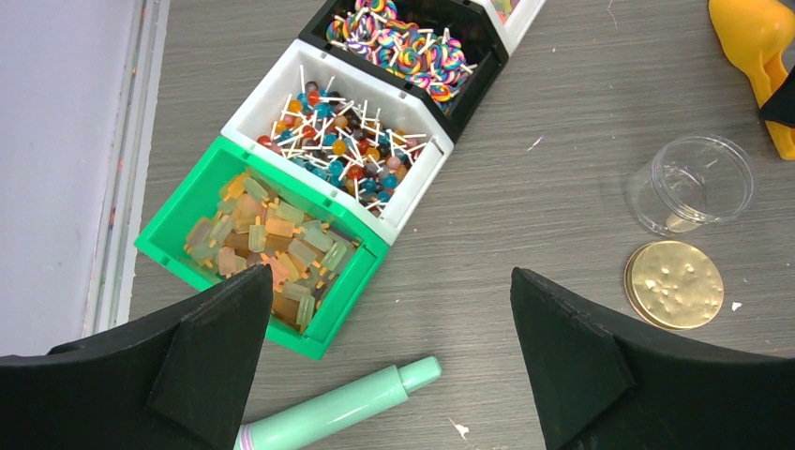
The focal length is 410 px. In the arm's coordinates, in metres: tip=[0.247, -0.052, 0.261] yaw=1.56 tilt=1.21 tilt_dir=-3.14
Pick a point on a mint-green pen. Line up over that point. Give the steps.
Mint-green pen: pixel (337, 412)
Spot straight below the gripper: (404, 333)
Offset right in the image: about -0.055 m
Offset up in the image: about -0.067 m
Image right, in the arm's axes = (cos(yaw), sin(yaw)) = (cos(1.56), sin(1.56)) = (0.011, 1.000)
Image up, in the arm's axes = (-sin(yaw), cos(yaw)) = (-1.000, 0.011)
Move = offset right * image right + offset up * image up = -0.055 * (0.011, 1.000) + (-0.067) * (-1.000, 0.011) = (0.066, -0.056) m
Goal = tip + move = (0.247, -0.052) + (0.066, -0.056) = (0.313, -0.108) m
Distance to move = sqrt(0.066^2 + (-0.056)^2) = 0.087 m
Lined up to begin with (within 0.02 m)? 0.087 >= 0.02, so no
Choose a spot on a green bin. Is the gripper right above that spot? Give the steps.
Green bin: pixel (179, 234)
Spot straight below the gripper: (404, 333)
Offset right in the image: about -0.203 m
Offset up in the image: about 0.083 m
Image right, in the arm's axes = (cos(yaw), sin(yaw)) = (cos(1.56), sin(1.56)) = (0.011, 1.000)
Image up, in the arm's axes = (-sin(yaw), cos(yaw)) = (-1.000, 0.011)
Move = offset right * image right + offset up * image up = -0.203 * (0.011, 1.000) + 0.083 * (-1.000, 0.011) = (-0.085, -0.202) m
Goal = tip + move = (0.247, -0.052) + (-0.085, -0.202) = (0.162, -0.254) m
Distance to move = sqrt((-0.085)^2 + (-0.202)^2) = 0.219 m
Lined up (within 0.02 m)? 0.219 >= 0.02, so no
